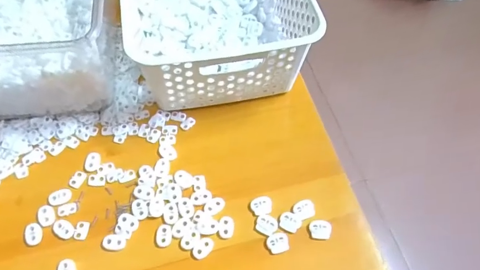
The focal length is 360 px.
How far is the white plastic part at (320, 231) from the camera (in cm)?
38.2
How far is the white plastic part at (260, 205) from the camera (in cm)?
39.4
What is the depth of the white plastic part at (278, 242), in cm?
37.7
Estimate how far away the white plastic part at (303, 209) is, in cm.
39.3
